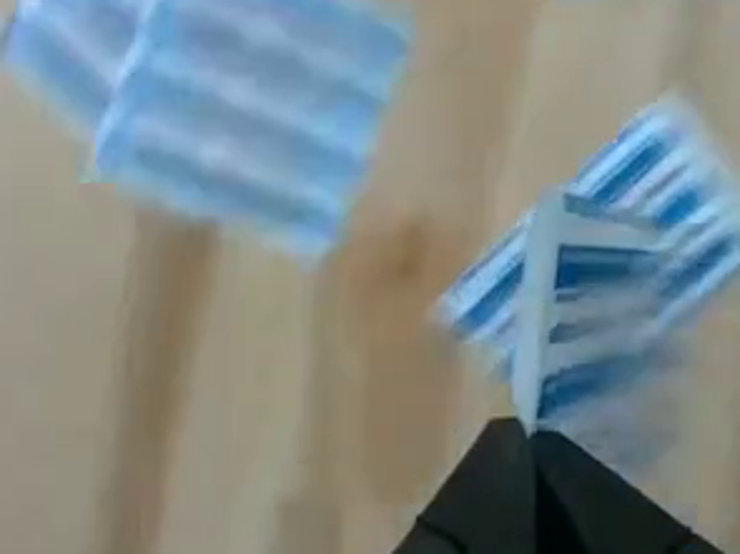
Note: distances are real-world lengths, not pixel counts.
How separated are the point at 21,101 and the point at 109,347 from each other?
0.194ft

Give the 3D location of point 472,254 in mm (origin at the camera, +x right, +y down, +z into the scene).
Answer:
(28, -6, 216)

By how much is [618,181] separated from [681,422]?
0.07 meters

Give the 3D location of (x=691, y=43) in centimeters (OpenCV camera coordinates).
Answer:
(9.0, -6.5, 22.1)

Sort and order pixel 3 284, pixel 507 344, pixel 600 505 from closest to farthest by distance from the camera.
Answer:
pixel 600 505
pixel 3 284
pixel 507 344

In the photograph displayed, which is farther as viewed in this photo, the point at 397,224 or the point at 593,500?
the point at 397,224

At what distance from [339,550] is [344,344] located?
0.06m

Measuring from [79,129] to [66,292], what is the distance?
0.124 feet

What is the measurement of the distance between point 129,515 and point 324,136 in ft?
0.35

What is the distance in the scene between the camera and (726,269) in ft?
0.75

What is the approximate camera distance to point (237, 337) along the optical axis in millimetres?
207

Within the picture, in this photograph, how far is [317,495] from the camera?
0.21 meters

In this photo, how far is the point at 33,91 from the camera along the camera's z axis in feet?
0.64

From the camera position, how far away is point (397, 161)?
0.689ft

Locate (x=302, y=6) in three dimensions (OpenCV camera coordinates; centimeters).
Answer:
(-1.6, -6.5, 20.3)

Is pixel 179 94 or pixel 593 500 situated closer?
pixel 593 500

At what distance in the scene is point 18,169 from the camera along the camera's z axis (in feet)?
0.64

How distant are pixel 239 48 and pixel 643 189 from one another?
0.11 metres

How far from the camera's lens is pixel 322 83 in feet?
0.67

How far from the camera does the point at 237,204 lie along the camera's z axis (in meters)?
0.20

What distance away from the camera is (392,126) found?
0.686ft

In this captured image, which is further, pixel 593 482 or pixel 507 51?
pixel 507 51

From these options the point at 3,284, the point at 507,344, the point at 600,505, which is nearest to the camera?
the point at 600,505
